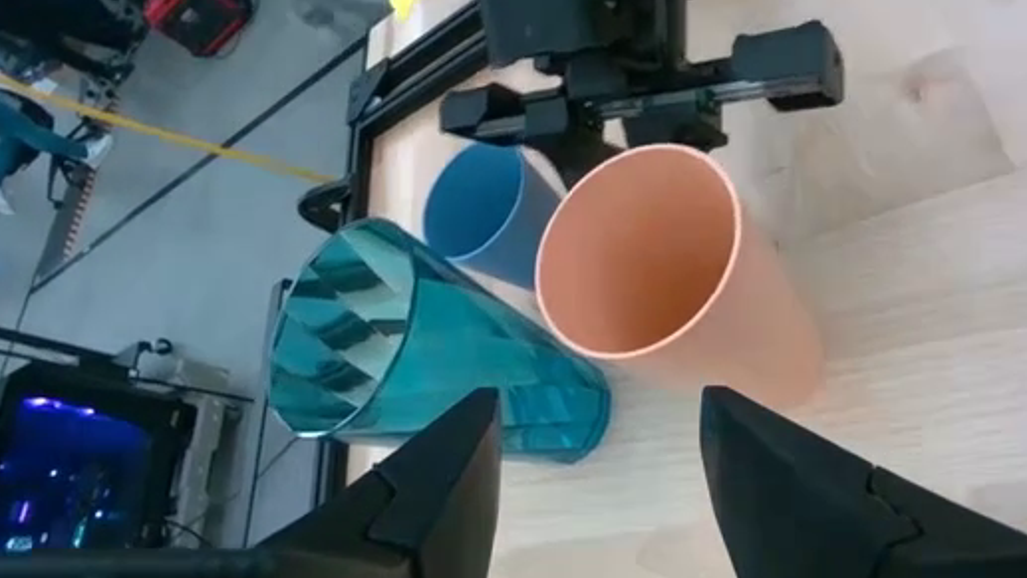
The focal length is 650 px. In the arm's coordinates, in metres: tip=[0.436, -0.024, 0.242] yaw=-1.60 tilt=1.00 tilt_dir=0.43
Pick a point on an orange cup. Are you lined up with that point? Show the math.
Orange cup: at (666, 294)
Where the gripper would land, going straight down: (860, 554)
Gap right in the picture: about -0.037 m
Gap up in the picture: about 0.094 m
Picture right, in the arm's axes = (cos(yaw), sin(yaw)) = (cos(-1.60), sin(-1.60)) = (-0.029, -1.000)
Picture up, in the arm's axes = (-sin(yaw), cos(yaw)) = (1.000, -0.029)
Move = gap right * picture right + gap up * picture up = -0.037 * (-0.029, -1.000) + 0.094 * (1.000, -0.029) = (0.095, 0.034) m
Target = tip + move = (0.436, -0.024) + (0.095, 0.034) = (0.531, 0.010) m
Distance to move = sqrt(0.095^2 + 0.034^2) = 0.101 m
Lined up (within 0.02 m)? 0.101 >= 0.02, so no
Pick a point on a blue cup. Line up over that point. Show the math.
Blue cup: at (493, 201)
Where the gripper would land, going straight down: (860, 554)
Gap right in the picture: about -0.162 m
Gap up in the picture: about 0.223 m
Picture right, in the arm's axes = (cos(yaw), sin(yaw)) = (cos(-1.60), sin(-1.60)) = (-0.029, -1.000)
Picture up, in the arm's axes = (-sin(yaw), cos(yaw)) = (1.000, -0.029)
Move = gap right * picture right + gap up * picture up = -0.162 * (-0.029, -1.000) + 0.223 * (1.000, -0.029) = (0.228, 0.156) m
Target = tip + move = (0.436, -0.024) + (0.228, 0.156) = (0.664, 0.132) m
Distance to move = sqrt(0.228^2 + 0.156^2) = 0.276 m
Lined up before the move (within 0.02 m)? 0.276 >= 0.02, so no
